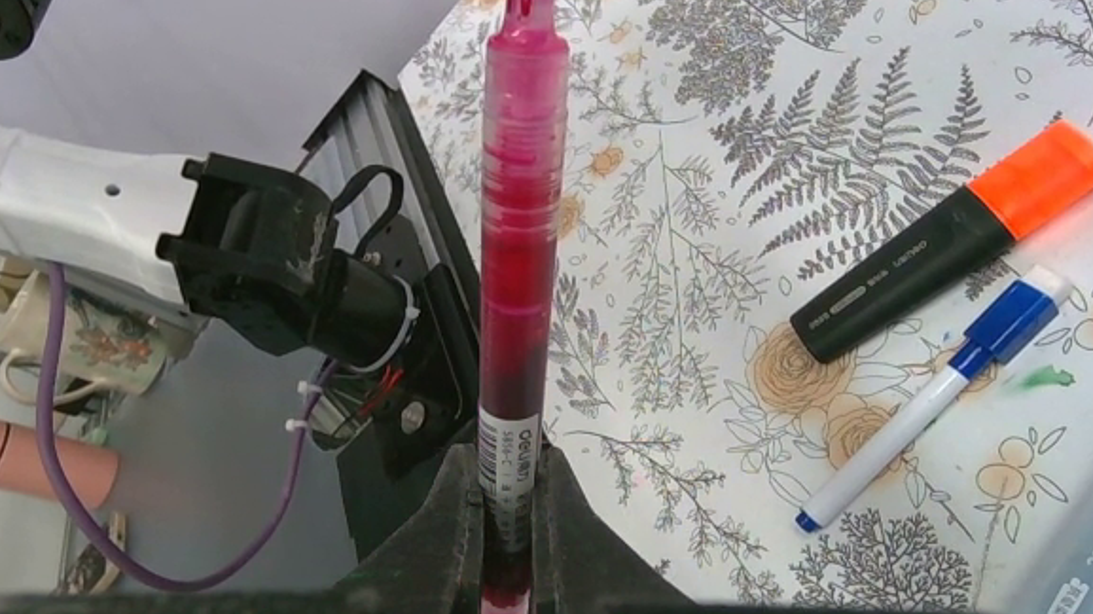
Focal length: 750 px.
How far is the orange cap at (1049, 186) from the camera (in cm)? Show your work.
Real size ≈ 2.4 cm
Edge pixels: (1021, 148), (1066, 209)
Apparent size = √((1066 - 1021)² + (209 - 148)²) = 76 px
Depth = focal length · real size / apparent size = 750 · 2.4 / 76 = 23.7 cm
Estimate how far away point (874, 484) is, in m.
0.25
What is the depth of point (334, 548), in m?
0.45
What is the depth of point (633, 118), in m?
0.40
